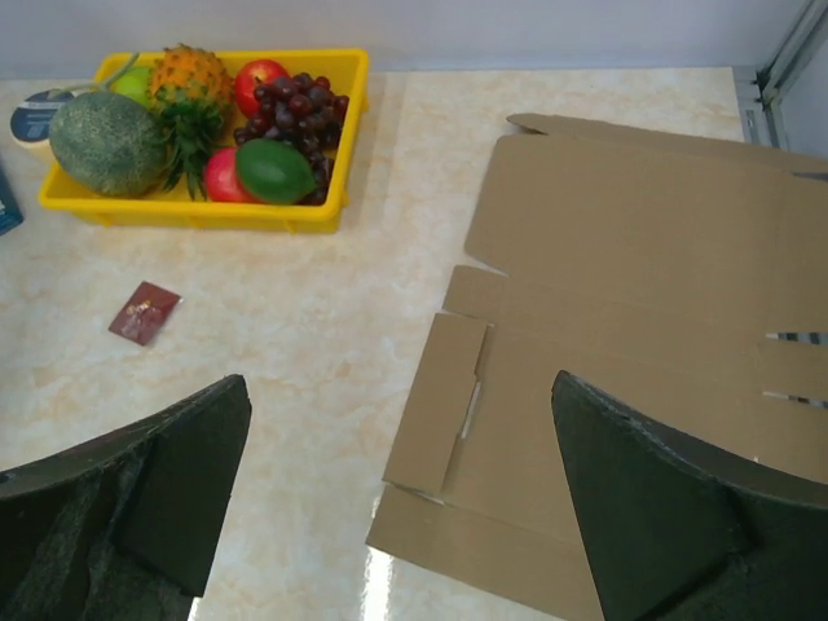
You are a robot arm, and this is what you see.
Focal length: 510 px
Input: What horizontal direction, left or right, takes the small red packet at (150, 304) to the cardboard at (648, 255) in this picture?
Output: Right
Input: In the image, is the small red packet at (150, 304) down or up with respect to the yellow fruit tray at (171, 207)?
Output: Down
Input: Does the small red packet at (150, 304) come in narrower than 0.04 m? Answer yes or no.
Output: No
